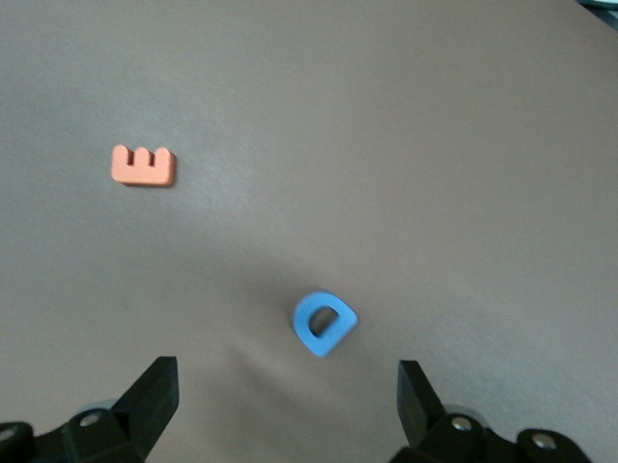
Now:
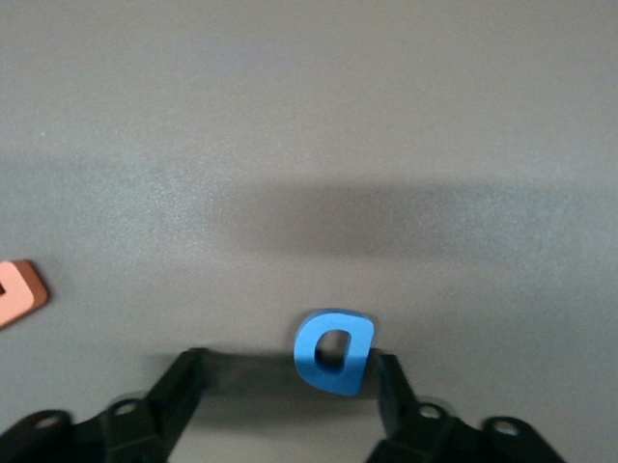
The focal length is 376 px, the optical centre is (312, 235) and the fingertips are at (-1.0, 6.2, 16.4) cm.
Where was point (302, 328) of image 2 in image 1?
[306, 298]
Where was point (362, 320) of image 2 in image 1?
[351, 312]
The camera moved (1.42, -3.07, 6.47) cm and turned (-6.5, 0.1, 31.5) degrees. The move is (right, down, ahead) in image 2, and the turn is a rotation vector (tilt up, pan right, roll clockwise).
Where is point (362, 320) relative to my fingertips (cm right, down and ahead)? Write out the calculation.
In image 1: (351, 312)
Lens distortion: small
Corrected for the turn = (351, 312) rotated by (6.5, -0.1, -31.5) degrees = (373, 240)
Parallax in y = 240 − 320 = -80 px
Pixels from centre = 240 − 235 = 5 px
Depth = (focal length × move down − pixels from centre × move ahead) / parallax = (376 × (-3.07) − 5 × 6.47) / (-80) = (-1154.32 − 32.35) / (-80) = -1186.67 / (-80) = 14.8 cm
Right of the camera = (x − centre x) × depth / focal length = (362 − 312) × 14.8 / 376 = 2.0 cm
Down from the camera = (y − centre y) × depth / focal length = (320 − 235) × 14.8 / 376 = 3.3 cm
Offset = (right, down, depth) − fingertips = (2.0, 3.3, 14.8) − (-1.0, 6.2, 16.4) = (3.0, -2.9, -1.6) cm
Would the fingertips close on that exact spot? no
